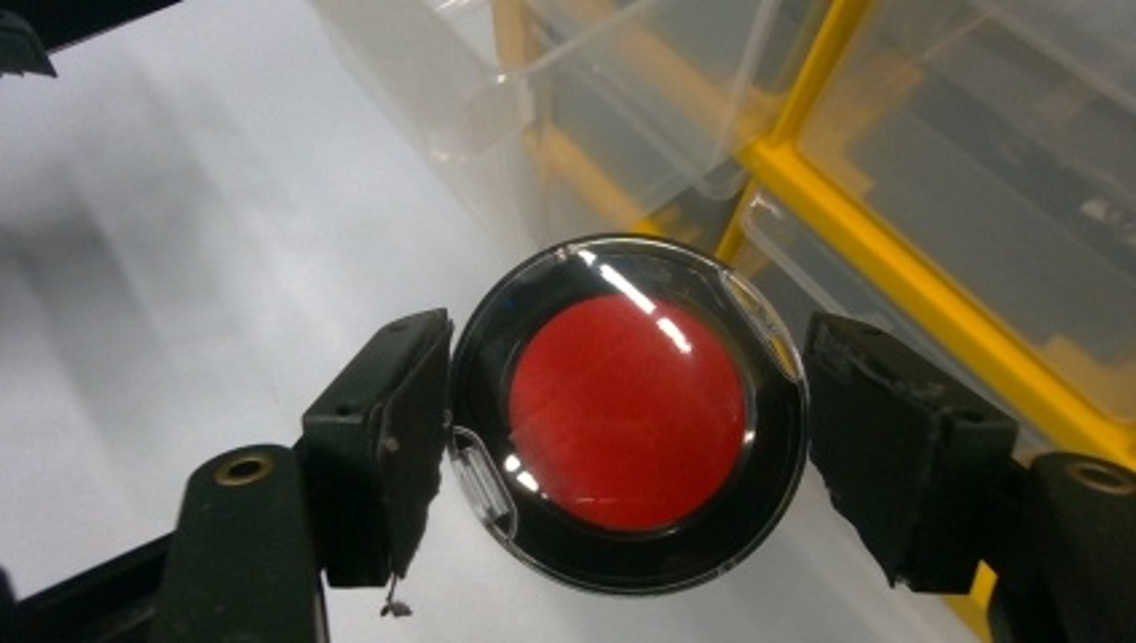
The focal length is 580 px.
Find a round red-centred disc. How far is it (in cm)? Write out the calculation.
Location: (625, 395)
Endpoints: (510, 412), (743, 412)
Size in the image = 743 - 510 = 233 px
Physical size: about 3.3 cm
Distance from the camera = focal length * physical size / size in the image = 580 * 3.3 / 233 = 8.2 cm
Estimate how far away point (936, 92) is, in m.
0.133
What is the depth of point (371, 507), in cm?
6.5
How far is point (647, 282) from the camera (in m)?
0.089
